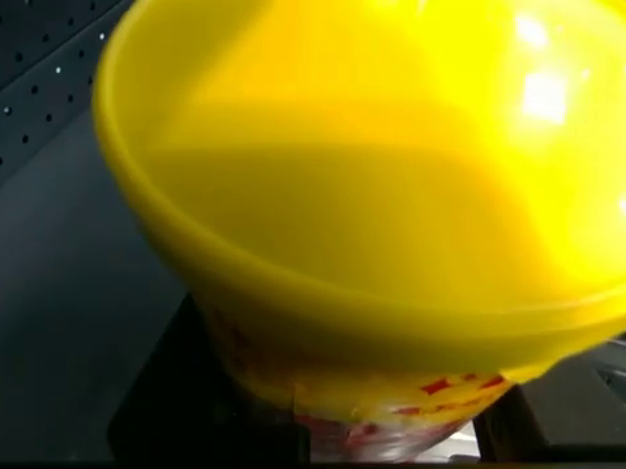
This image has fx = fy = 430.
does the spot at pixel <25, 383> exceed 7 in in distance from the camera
Yes
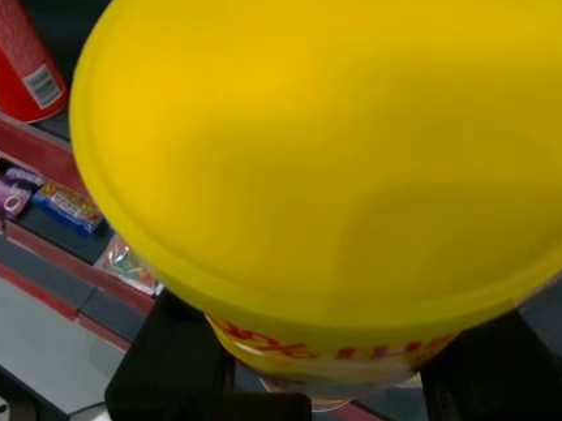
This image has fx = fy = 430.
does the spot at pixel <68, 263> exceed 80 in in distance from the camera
No
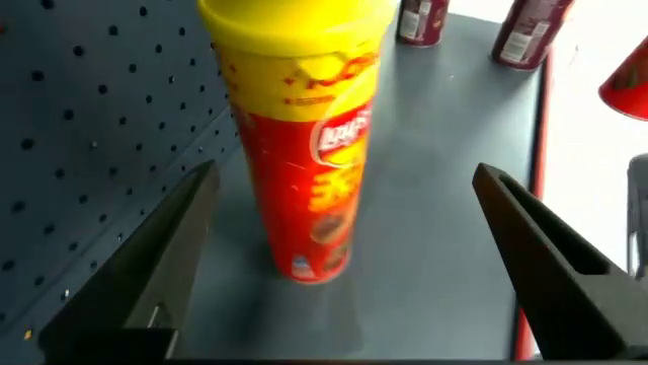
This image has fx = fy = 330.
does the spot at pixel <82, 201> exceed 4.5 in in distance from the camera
Yes
